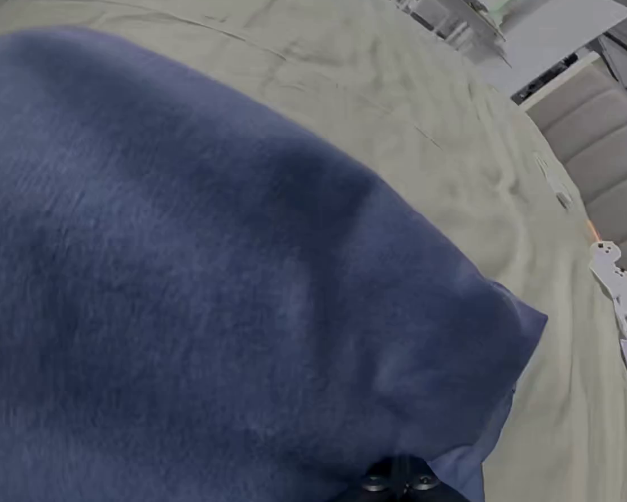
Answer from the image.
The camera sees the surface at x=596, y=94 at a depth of 67 cm.
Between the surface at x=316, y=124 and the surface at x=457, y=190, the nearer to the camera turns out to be the surface at x=316, y=124.
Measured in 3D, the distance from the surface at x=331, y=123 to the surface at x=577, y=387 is 26 cm.
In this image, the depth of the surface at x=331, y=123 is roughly 17 cm.
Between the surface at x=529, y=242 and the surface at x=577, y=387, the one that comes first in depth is the surface at x=577, y=387.
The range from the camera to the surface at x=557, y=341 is 19 cm.
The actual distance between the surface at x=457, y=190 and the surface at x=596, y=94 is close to 100 cm.
